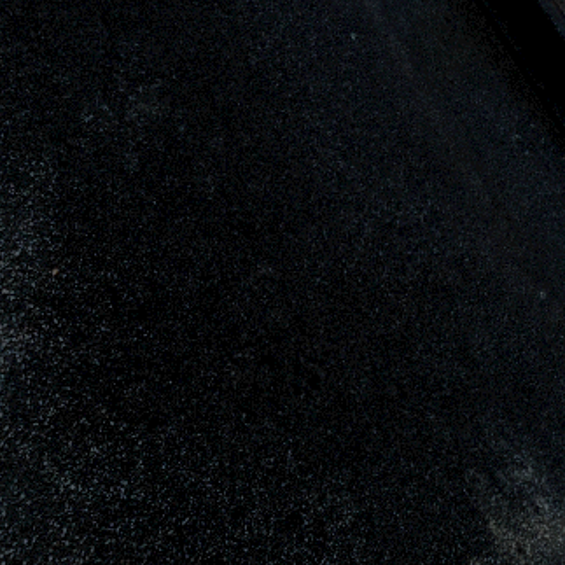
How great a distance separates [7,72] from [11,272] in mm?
809

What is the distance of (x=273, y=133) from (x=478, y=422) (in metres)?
1.61

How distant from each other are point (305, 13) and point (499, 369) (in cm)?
224

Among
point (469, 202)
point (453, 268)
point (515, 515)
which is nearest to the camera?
point (515, 515)

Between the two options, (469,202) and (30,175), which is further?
(469,202)

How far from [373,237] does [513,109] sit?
2.13 m

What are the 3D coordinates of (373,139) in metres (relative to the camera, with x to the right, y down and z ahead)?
(0.50, -0.81, 3.01)

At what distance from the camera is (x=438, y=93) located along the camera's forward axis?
11.7 ft

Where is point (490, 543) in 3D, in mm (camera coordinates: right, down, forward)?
(823, 1009, 2349)

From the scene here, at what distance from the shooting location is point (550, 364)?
3013 millimetres

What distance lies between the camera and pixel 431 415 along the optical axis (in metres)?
2.45

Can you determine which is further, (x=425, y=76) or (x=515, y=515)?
(x=425, y=76)

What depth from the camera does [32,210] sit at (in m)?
1.87

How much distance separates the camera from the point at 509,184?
3.56m

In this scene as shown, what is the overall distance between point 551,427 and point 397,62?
2.29 m

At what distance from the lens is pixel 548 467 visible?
2.69 meters

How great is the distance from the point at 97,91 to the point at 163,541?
164 cm

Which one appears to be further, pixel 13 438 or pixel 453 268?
pixel 453 268

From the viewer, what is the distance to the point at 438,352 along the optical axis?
262 cm

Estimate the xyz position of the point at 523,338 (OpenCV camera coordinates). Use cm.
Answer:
(126, 27, 299)

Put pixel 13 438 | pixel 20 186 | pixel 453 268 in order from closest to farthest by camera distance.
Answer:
pixel 13 438 → pixel 20 186 → pixel 453 268

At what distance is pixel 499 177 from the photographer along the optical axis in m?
3.53

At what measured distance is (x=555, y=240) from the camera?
11.7 feet
